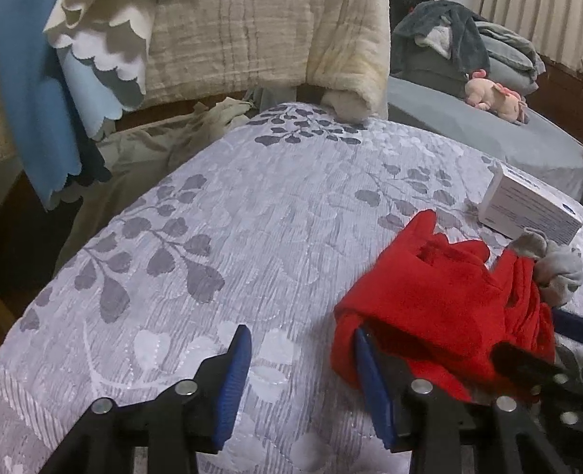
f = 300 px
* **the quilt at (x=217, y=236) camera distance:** 0.197 meters
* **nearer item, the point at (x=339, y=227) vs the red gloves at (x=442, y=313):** the red gloves at (x=442, y=313)
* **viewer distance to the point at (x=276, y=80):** 0.411 meters
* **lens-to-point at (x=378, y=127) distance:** 0.390 meters
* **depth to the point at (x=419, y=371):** 0.113 meters
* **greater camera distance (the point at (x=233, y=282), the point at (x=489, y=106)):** the point at (x=489, y=106)
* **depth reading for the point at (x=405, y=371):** 0.082 meters
